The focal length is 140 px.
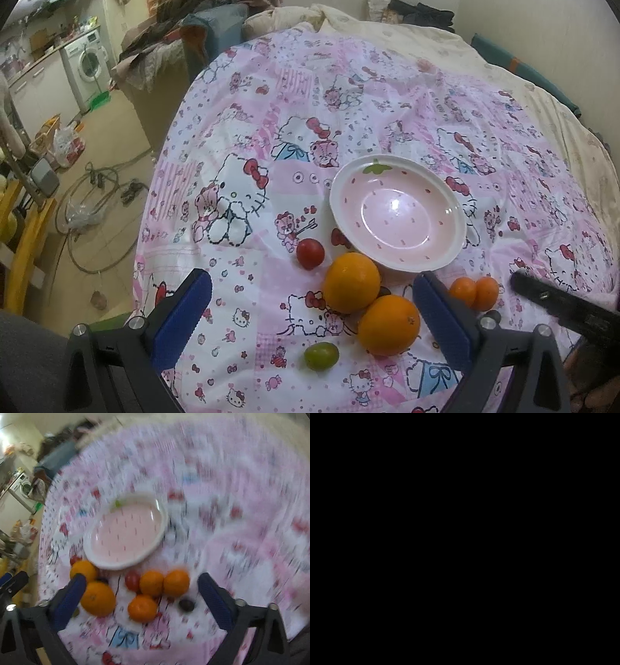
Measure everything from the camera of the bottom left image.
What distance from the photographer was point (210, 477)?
0.960ft

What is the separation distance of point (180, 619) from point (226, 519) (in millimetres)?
200

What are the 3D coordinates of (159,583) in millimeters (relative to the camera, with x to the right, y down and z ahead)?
(8, 65, 196)

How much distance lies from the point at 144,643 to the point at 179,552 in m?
0.16

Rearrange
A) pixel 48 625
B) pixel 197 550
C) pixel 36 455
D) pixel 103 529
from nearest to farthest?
pixel 48 625 → pixel 197 550 → pixel 103 529 → pixel 36 455

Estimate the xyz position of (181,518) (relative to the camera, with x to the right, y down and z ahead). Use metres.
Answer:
(0.053, -0.041, 0.268)

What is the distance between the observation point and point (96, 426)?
90.6 cm

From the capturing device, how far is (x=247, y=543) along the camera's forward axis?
0.665 ft

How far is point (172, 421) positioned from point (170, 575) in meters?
0.93

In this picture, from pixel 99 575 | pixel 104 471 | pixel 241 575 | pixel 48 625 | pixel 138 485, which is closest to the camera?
pixel 48 625

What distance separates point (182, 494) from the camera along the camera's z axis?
295mm

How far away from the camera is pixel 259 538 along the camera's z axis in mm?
201

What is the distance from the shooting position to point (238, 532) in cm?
22.1

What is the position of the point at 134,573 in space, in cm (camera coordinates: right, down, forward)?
(-3.4, 5.9, 22.8)

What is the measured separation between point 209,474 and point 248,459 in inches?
6.15

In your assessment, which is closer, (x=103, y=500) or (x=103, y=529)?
(x=103, y=529)

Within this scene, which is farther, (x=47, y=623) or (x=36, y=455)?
(x=36, y=455)

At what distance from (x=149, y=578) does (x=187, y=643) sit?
11.3 centimetres

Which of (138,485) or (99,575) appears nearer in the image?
(99,575)

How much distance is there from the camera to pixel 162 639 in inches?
6.21

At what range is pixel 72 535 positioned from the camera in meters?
0.33

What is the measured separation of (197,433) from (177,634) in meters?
0.65

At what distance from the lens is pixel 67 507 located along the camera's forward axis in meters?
0.40
